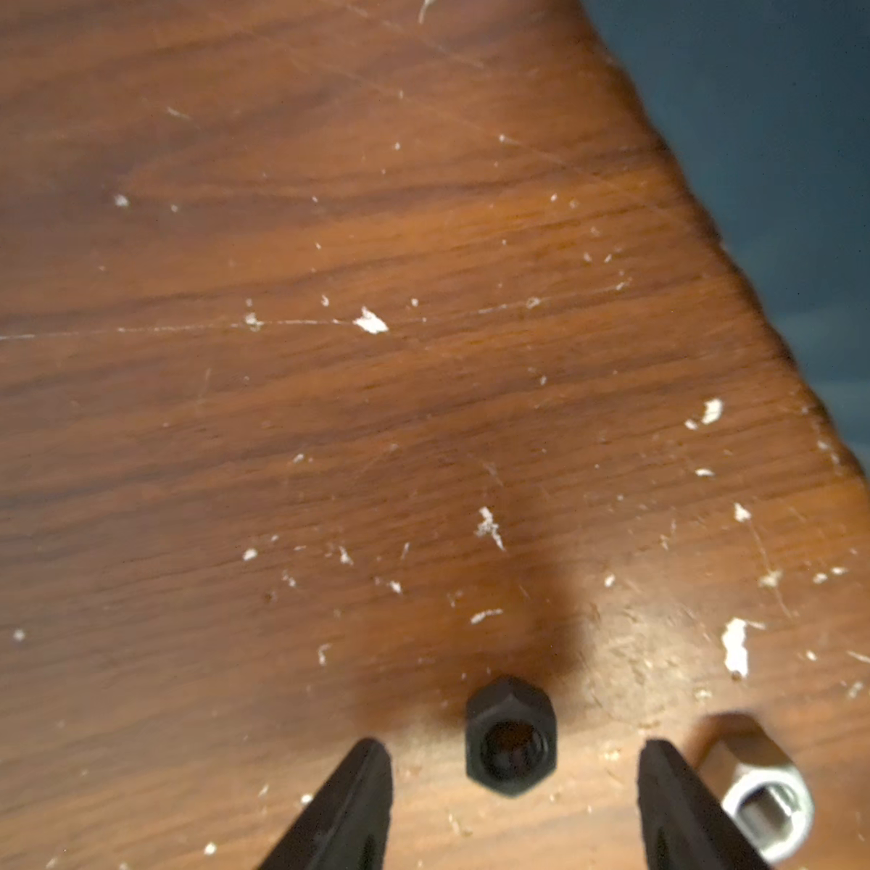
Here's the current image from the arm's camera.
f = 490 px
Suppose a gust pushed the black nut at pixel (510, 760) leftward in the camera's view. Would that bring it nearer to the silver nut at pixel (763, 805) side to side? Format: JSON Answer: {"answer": "no"}
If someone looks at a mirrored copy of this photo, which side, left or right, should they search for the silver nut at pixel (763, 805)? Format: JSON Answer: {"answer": "left"}
